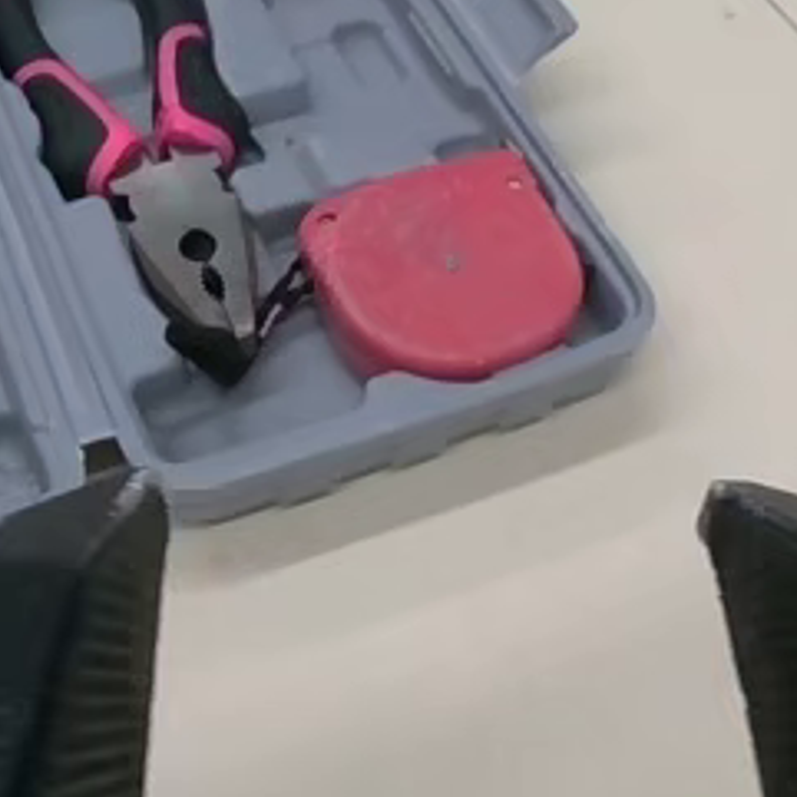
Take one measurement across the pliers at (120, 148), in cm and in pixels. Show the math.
Actual size ≈ 4.7 cm
Endpoints: (52, 181), (232, 97)
Size in the image = √((232 − 52)² + (181 − 97)²) = 199 px
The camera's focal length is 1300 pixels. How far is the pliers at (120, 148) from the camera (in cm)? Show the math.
Depth = focal length × actual size / size in the image = 1300 × 4.7 / 199 = 30.7 cm
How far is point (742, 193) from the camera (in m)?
0.33
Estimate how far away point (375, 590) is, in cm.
26.1
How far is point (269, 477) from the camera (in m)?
0.26
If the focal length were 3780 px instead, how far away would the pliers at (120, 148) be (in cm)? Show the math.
Depth = focal length × actual size / size in the image = 3780 × 4.7 / 199 = 89.3 cm
